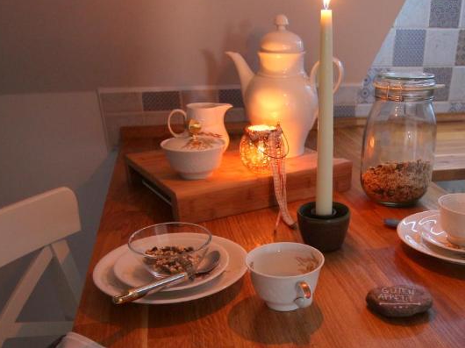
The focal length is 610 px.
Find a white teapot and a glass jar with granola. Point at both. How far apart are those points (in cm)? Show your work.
White teapot: pixel (282, 85), depth ~ 100.3 cm
Glass jar with granola: pixel (398, 139), depth ~ 92.2 cm
Offset in the image plane ~ 20.9 cm
Depth offset = 100.3 - 92.2 = 8.1 cm
Distance = sqrt(offset in the image plane**2 + depth offset**2) = sqrt(20.9**2 + 8.1**2) = 22.4 cm
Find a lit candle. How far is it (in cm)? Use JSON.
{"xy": [324, 108], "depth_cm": 67.6}
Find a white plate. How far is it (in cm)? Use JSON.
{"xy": [173, 298], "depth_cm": 64.3}
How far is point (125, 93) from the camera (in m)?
1.236
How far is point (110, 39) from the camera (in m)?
1.102
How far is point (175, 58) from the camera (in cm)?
117.7
